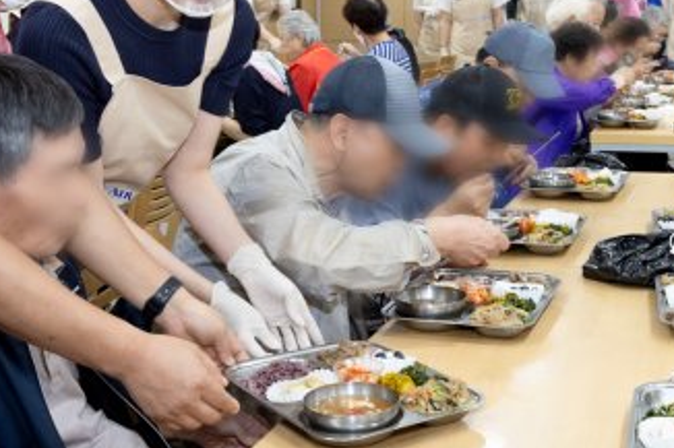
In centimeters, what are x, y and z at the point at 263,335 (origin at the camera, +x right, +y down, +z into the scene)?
(-18, 28, 266)

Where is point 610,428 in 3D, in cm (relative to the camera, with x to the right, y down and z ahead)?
(59, 44, 220)

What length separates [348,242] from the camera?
2888 mm

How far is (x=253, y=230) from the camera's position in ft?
9.94

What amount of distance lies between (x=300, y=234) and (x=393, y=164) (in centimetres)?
34

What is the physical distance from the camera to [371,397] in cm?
230

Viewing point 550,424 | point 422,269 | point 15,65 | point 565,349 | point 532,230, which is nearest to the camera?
point 15,65

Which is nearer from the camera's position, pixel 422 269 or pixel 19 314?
pixel 19 314

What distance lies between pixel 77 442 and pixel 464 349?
38.8 inches

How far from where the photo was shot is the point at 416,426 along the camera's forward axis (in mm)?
2180

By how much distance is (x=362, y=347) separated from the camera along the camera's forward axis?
2.66m

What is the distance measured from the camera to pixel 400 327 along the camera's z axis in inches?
114

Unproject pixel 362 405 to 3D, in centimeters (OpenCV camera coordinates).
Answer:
(6, 40, 228)

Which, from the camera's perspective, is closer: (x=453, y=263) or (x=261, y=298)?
(x=261, y=298)

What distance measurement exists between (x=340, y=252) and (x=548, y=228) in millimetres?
1234

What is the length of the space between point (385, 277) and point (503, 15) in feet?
27.9

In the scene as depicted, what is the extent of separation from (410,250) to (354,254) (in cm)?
16

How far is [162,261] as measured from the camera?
2.61m

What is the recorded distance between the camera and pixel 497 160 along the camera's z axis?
3134 millimetres

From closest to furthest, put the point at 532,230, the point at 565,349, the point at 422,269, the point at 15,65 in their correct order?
the point at 15,65
the point at 565,349
the point at 422,269
the point at 532,230

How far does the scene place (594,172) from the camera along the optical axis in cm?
484

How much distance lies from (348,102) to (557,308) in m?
0.86

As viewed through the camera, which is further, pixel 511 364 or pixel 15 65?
pixel 511 364
